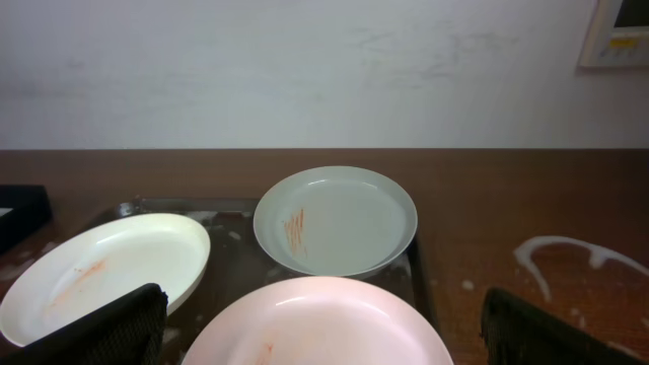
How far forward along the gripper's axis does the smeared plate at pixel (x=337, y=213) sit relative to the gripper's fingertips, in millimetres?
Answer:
about 290 millimetres
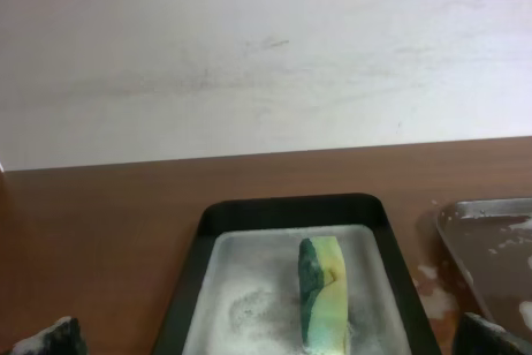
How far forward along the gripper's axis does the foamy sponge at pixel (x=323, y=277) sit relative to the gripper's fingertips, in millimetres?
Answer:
about 165 millimetres
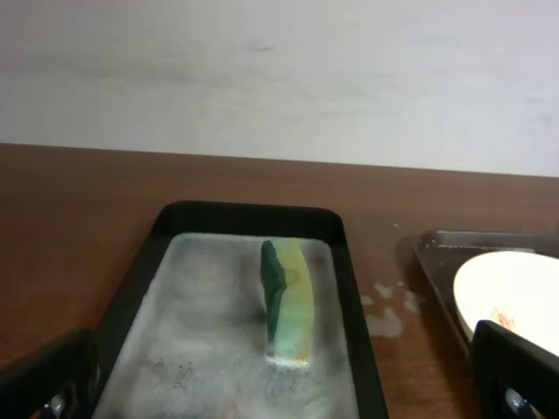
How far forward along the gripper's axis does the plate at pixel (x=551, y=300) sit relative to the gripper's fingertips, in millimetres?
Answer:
about 213 millimetres
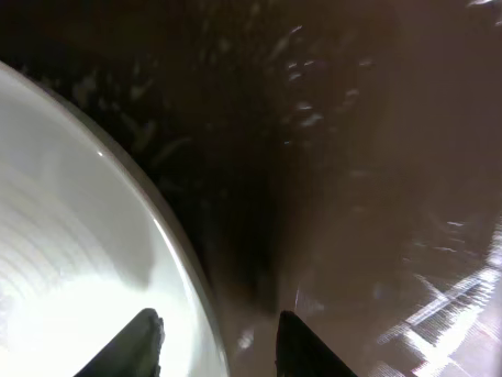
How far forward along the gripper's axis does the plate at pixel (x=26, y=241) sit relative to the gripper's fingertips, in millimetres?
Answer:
about 28 millimetres
